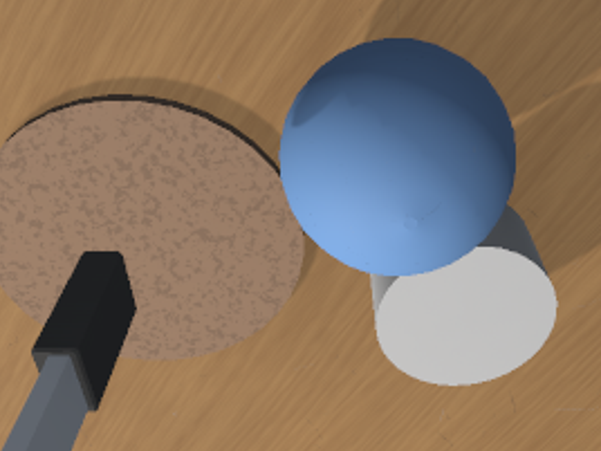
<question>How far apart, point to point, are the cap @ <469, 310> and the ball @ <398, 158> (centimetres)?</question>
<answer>7.1 cm</answer>
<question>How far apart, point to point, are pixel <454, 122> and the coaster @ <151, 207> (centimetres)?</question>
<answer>9.9 cm</answer>
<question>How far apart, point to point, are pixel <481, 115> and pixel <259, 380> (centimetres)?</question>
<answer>14.0 cm</answer>
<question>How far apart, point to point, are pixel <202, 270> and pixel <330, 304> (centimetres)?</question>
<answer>4.2 cm</answer>
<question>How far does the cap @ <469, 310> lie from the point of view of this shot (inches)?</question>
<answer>7.9 in</answer>
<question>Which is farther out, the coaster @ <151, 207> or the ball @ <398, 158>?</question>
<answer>the coaster</answer>
